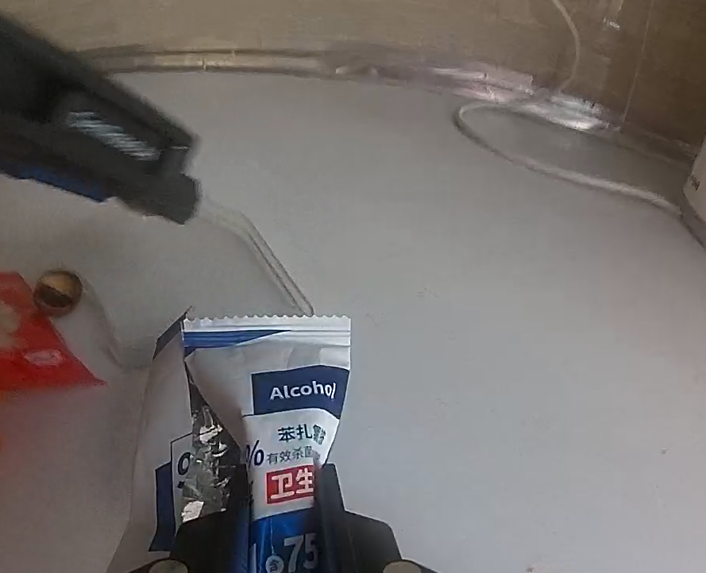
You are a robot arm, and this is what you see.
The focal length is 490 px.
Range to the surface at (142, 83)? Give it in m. 0.481 m
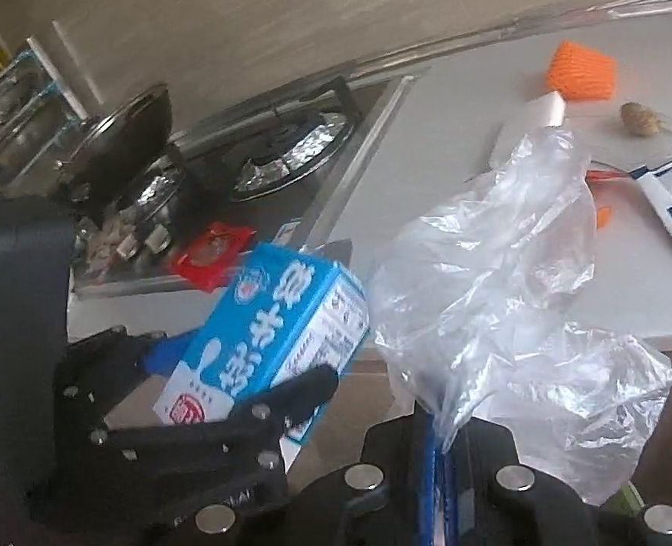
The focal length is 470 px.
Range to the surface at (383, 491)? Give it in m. 0.079 m
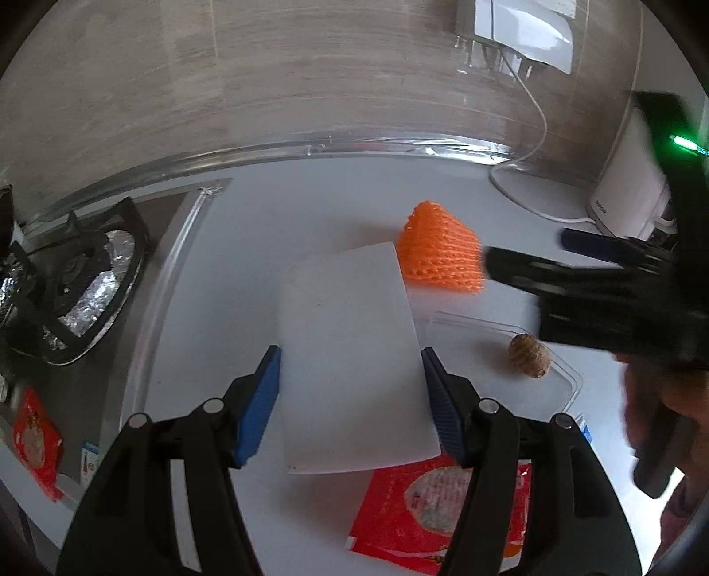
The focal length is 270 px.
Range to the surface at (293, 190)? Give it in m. 0.328 m
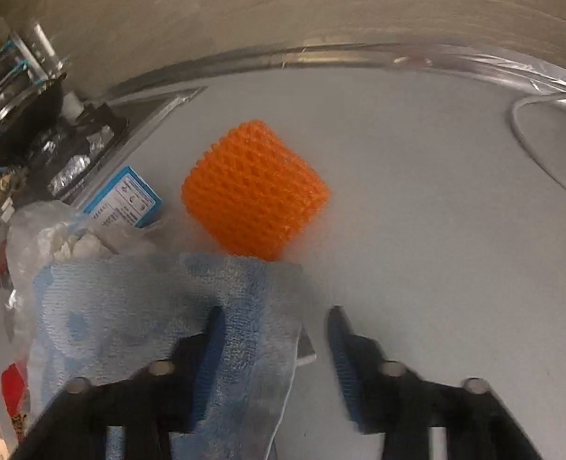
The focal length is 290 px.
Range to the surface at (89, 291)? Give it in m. 0.096 m
